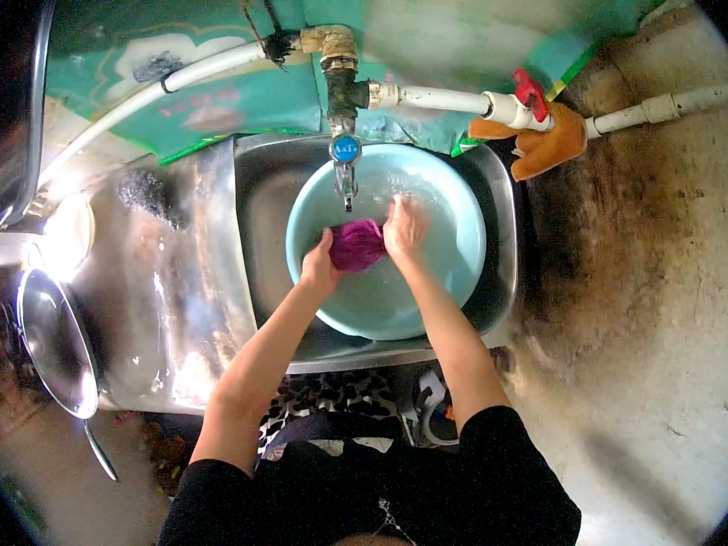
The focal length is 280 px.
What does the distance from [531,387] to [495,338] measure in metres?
0.260

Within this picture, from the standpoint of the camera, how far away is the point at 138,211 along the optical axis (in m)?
0.379

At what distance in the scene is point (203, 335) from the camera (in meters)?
0.403

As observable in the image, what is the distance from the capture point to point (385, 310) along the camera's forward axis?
0.487 meters

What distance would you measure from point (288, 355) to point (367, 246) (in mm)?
237

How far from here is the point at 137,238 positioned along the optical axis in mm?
380

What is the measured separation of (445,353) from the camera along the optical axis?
0.359 meters

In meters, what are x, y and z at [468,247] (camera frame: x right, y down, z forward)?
(0.189, -0.046, 0.483)

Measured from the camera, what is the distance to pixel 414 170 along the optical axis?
18.60 inches

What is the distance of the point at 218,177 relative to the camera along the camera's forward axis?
376 millimetres

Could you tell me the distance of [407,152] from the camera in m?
0.455

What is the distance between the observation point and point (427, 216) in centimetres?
49.7

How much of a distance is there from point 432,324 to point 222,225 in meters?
0.351

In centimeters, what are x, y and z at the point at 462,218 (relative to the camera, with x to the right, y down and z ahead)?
(17.8, -9.8, 47.8)

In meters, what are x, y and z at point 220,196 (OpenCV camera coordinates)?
(-0.222, -0.120, 0.381)
